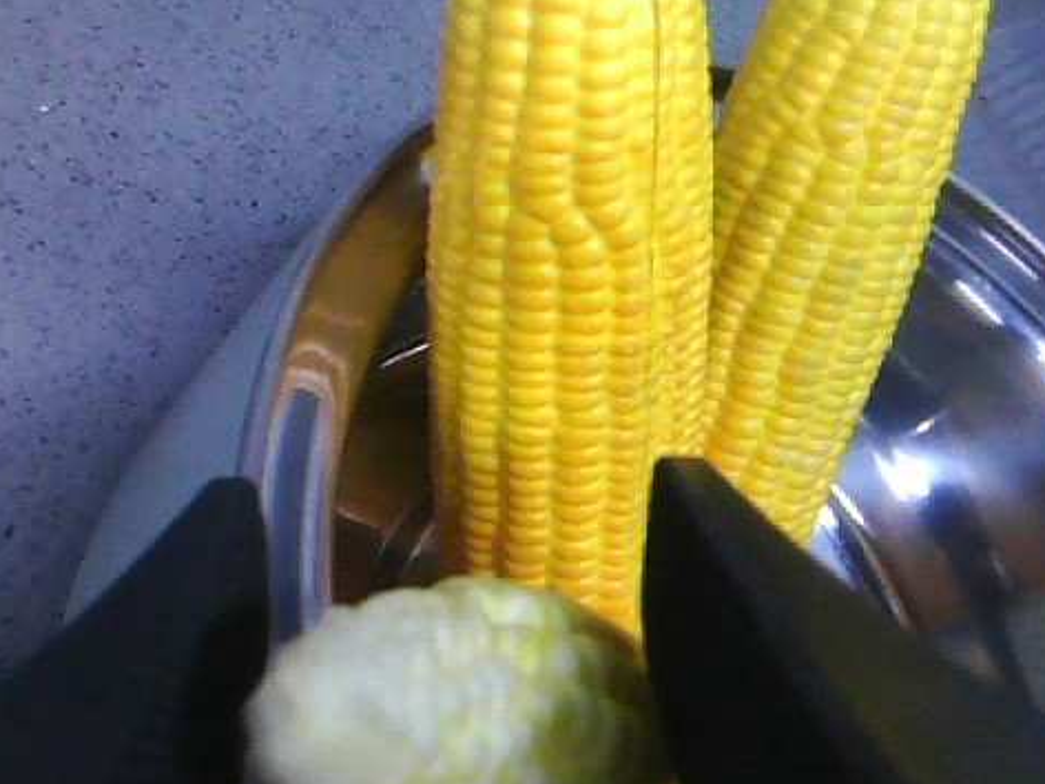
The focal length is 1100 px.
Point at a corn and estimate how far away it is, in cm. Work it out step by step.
Location: (851, 91)
Endpoints: (726, 109), (944, 174)
Span in the image = sqrt((944 - 726)^2 + (174 - 109)^2) = 227 px
Actual span: about 4.3 cm
Distance = focal length * actual span / span in the image = 1100 * 4.3 / 227 = 20.8 cm
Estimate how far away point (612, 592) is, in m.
0.19
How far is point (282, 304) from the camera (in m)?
0.17
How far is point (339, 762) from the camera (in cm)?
8.9
